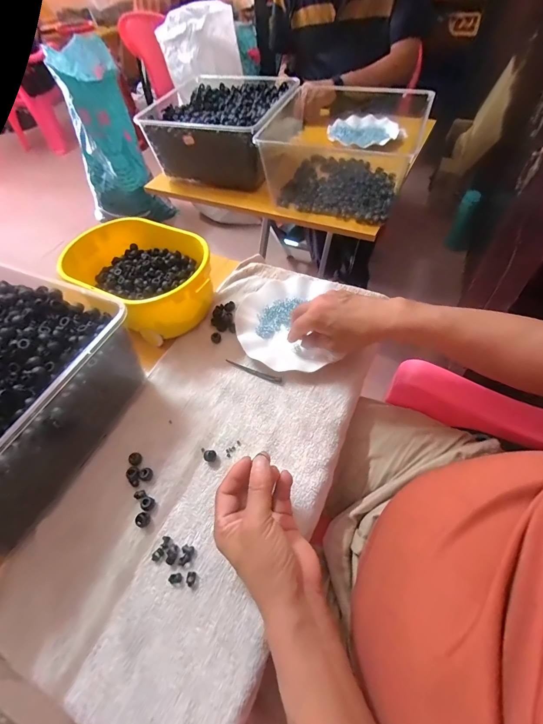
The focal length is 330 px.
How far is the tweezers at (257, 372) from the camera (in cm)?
48.0
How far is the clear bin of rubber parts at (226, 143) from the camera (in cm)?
81.3
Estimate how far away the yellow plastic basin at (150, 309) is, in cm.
53.2
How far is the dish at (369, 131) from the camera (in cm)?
88.8
